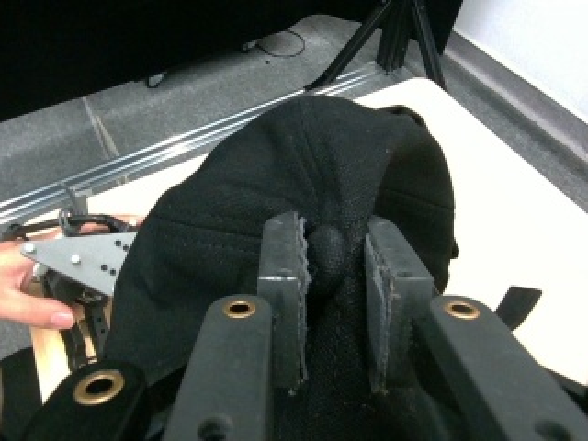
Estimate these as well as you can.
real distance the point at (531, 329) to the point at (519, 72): 136.2cm.
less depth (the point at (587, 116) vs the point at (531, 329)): The point at (531, 329).
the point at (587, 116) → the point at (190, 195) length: 156.8cm.
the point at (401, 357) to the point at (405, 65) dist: 172.4cm.
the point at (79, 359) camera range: 32.2cm.
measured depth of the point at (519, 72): 143.8cm.
